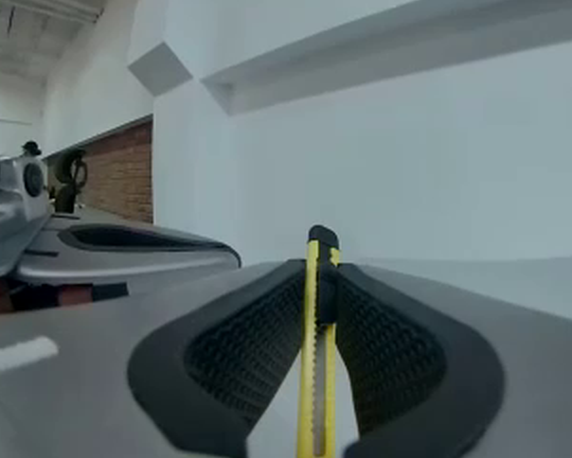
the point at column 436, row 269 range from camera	73.0 cm
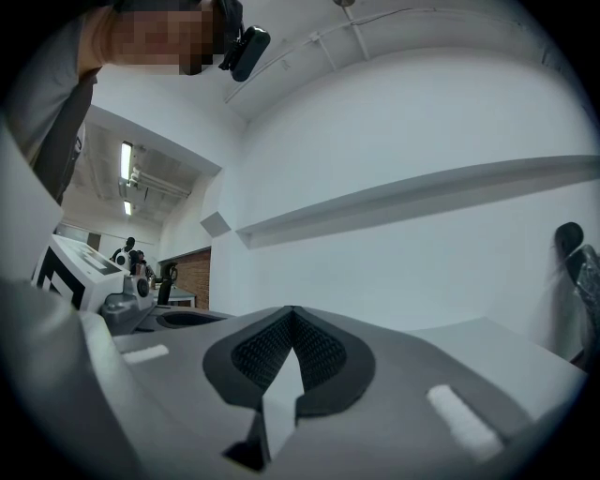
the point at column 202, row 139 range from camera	105.9 cm
